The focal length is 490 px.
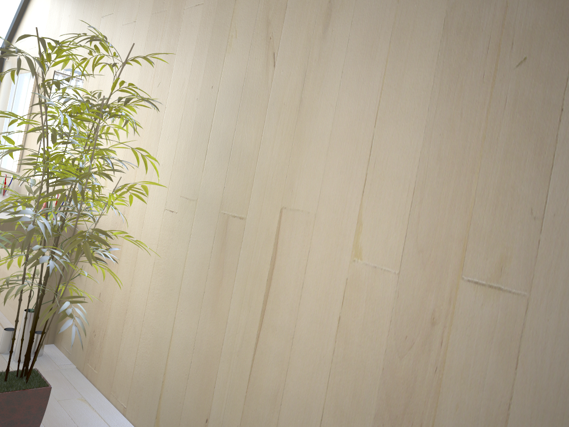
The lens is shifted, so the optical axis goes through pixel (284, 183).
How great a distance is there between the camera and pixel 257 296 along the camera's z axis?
1876 millimetres

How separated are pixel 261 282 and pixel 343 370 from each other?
0.47 m

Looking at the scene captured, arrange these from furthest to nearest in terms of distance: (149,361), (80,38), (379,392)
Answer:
1. (80,38)
2. (149,361)
3. (379,392)

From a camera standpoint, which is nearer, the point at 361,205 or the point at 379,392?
the point at 379,392

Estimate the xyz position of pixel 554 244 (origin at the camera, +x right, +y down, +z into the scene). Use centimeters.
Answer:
(64, 14, 118)

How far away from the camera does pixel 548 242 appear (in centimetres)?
118

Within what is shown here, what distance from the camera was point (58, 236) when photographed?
2.05 m

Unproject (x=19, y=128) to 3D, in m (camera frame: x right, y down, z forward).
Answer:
(-2.30, -0.48, 4.27)

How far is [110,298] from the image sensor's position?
2699 mm

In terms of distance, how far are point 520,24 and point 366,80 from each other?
50 cm

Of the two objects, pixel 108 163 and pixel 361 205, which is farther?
pixel 108 163

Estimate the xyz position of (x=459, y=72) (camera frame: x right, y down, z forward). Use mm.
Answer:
(504, -320, 1414)

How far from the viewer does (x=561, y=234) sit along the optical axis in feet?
3.83

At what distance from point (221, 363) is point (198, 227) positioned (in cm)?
59

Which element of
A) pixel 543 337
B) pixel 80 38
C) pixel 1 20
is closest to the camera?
pixel 543 337

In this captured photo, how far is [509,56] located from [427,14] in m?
0.32

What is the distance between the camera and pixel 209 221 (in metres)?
2.16

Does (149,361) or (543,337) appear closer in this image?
(543,337)

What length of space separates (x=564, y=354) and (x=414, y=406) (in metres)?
0.43

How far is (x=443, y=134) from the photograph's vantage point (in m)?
1.42

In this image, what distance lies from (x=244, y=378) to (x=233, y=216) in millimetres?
630

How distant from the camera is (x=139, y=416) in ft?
7.64

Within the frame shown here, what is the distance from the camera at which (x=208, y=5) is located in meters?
2.43
